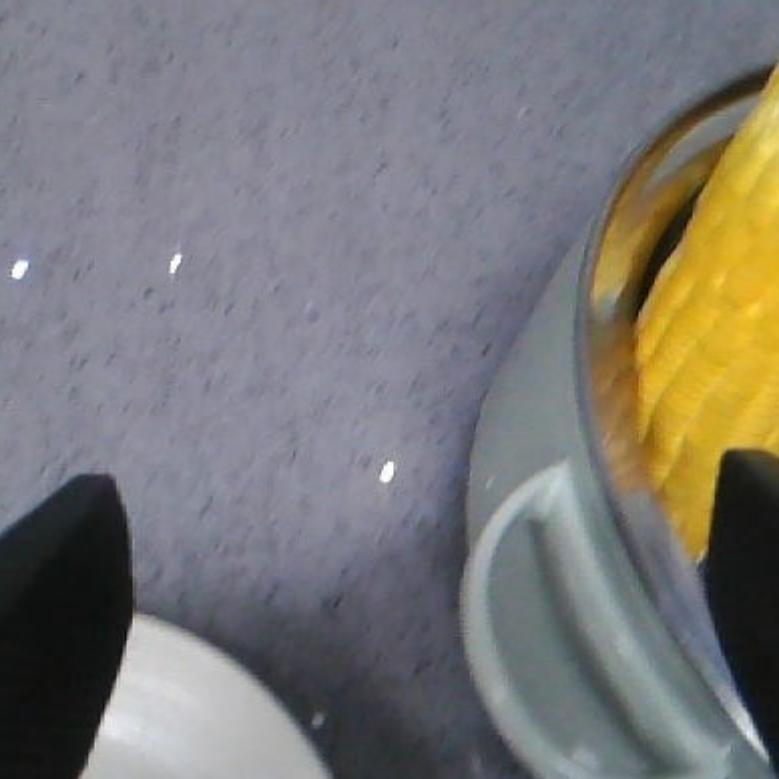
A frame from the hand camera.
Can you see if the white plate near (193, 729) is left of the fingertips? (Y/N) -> Y.
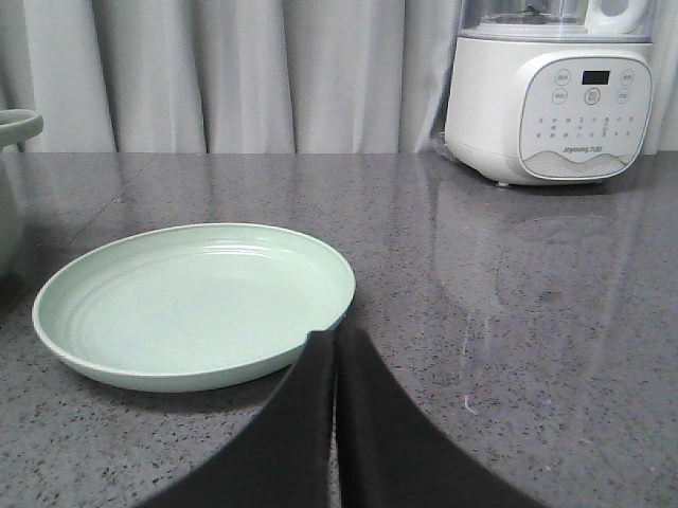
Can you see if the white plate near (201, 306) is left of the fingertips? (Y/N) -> Y.
